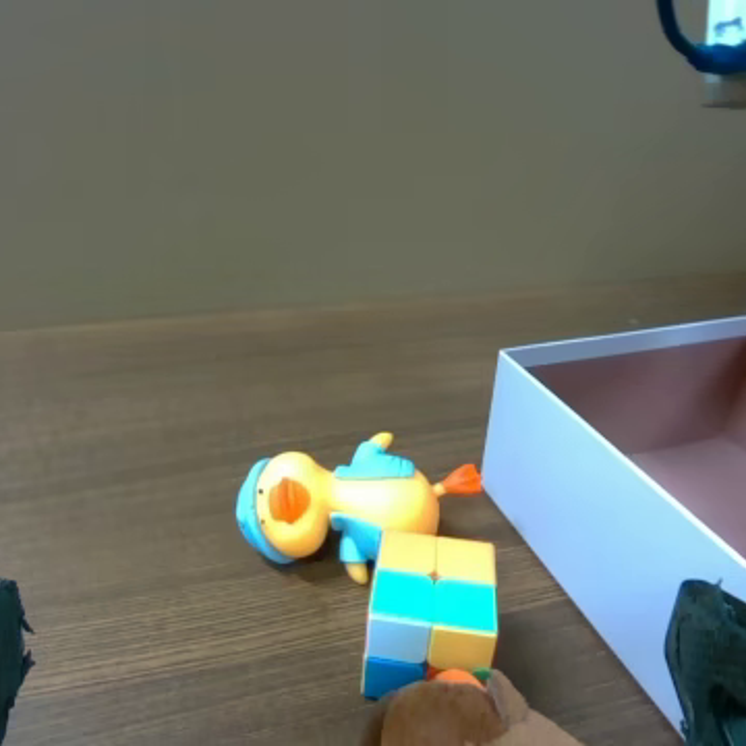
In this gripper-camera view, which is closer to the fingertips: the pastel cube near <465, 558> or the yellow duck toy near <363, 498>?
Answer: the pastel cube
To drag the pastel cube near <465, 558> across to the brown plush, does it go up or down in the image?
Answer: down
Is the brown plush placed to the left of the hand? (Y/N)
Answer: N
